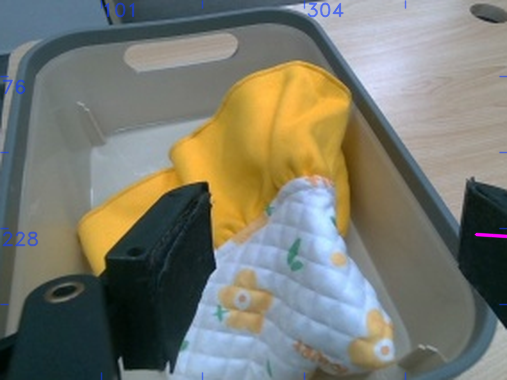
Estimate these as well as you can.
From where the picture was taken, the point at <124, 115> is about 12.7 inches away.
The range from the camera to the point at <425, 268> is 7.4 inches.
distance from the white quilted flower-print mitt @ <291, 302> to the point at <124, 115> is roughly 8.7 inches
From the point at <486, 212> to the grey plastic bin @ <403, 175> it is 4.6 inches.
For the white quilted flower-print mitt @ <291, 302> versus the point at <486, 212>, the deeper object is the white quilted flower-print mitt @ <291, 302>.
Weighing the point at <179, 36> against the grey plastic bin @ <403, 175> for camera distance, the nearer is the grey plastic bin @ <403, 175>.
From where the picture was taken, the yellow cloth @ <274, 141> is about 7.7 inches away.
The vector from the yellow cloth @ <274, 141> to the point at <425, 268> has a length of 3.9 inches.
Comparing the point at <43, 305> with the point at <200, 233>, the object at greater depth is the point at <200, 233>.
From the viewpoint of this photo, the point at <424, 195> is 7.2 inches away.
